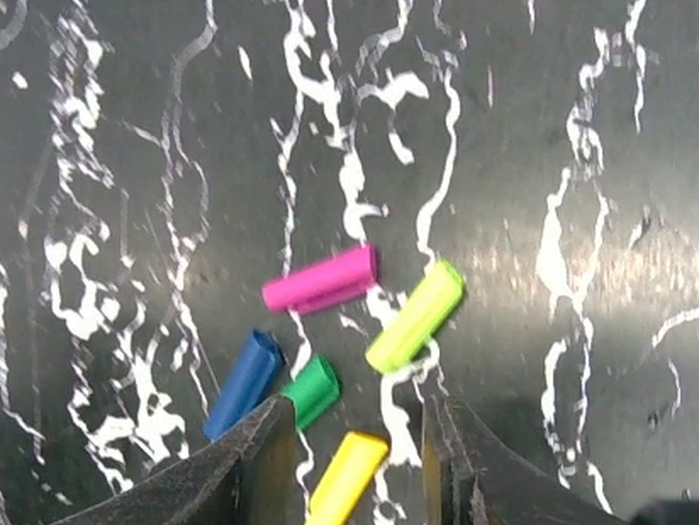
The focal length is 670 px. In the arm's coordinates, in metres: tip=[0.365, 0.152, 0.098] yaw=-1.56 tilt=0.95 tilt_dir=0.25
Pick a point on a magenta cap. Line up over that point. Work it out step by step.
Magenta cap: pixel (341, 276)
Spot straight below the gripper: (436, 389)
Offset right in the picture ≈ -0.031 m
Offset up in the picture ≈ 0.037 m
Picture right, in the arm's axes = (cos(yaw), sin(yaw)) = (cos(-1.56), sin(-1.56)) = (0.011, -1.000)
Picture up, in the arm's axes = (-sin(yaw), cos(yaw)) = (1.000, 0.011)
Move = offset right * picture right + offset up * picture up = -0.031 * (0.011, -1.000) + 0.037 * (1.000, 0.011) = (0.037, 0.031) m
New position = tip + move = (0.365, 0.152) + (0.037, 0.031) = (0.402, 0.183) m
Length of the move = sqrt(0.037^2 + 0.031^2) = 0.048 m
Already lined up (within 0.02 m)? 0.048 >= 0.02, so no
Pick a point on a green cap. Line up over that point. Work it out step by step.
Green cap: pixel (314, 389)
Spot straight below the gripper: (436, 389)
Offset right in the picture ≈ -0.041 m
Offset up in the picture ≈ -0.001 m
Picture right, in the arm's axes = (cos(yaw), sin(yaw)) = (cos(-1.56), sin(-1.56)) = (0.011, -1.000)
Picture up, in the arm's axes = (-sin(yaw), cos(yaw)) = (1.000, 0.011)
Move = offset right * picture right + offset up * picture up = -0.041 * (0.011, -1.000) + (-0.001) * (1.000, 0.011) = (-0.001, 0.041) m
New position = tip + move = (0.365, 0.152) + (-0.001, 0.041) = (0.364, 0.193) m
Length of the move = sqrt((-0.001)^2 + 0.041^2) = 0.041 m
Already lined up (within 0.02 m)? 0.041 >= 0.02, so no
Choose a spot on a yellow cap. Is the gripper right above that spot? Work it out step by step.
Yellow cap: pixel (360, 454)
Spot straight below the gripper: (436, 389)
Offset right in the picture ≈ -0.024 m
Offset up in the picture ≈ -0.022 m
Picture right, in the arm's axes = (cos(yaw), sin(yaw)) = (cos(-1.56), sin(-1.56)) = (0.011, -1.000)
Picture up, in the arm's axes = (-sin(yaw), cos(yaw)) = (1.000, 0.011)
Move = offset right * picture right + offset up * picture up = -0.024 * (0.011, -1.000) + (-0.022) * (1.000, 0.011) = (-0.022, 0.024) m
New position = tip + move = (0.365, 0.152) + (-0.022, 0.024) = (0.343, 0.176) m
Length of the move = sqrt((-0.022)^2 + 0.024^2) = 0.033 m
Lined up (within 0.02 m)? 0.033 >= 0.02, so no
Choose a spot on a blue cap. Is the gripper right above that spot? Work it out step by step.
Blue cap: pixel (258, 364)
Spot straight below the gripper: (436, 389)
Offset right in the picture ≈ -0.061 m
Offset up in the picture ≈ 0.008 m
Picture right, in the arm's axes = (cos(yaw), sin(yaw)) = (cos(-1.56), sin(-1.56)) = (0.011, -1.000)
Picture up, in the arm's axes = (-sin(yaw), cos(yaw)) = (1.000, 0.011)
Move = offset right * picture right + offset up * picture up = -0.061 * (0.011, -1.000) + 0.008 * (1.000, 0.011) = (0.007, 0.061) m
New position = tip + move = (0.365, 0.152) + (0.007, 0.061) = (0.372, 0.213) m
Length of the move = sqrt(0.007^2 + 0.061^2) = 0.061 m
Lined up (within 0.02 m)? 0.061 >= 0.02, so no
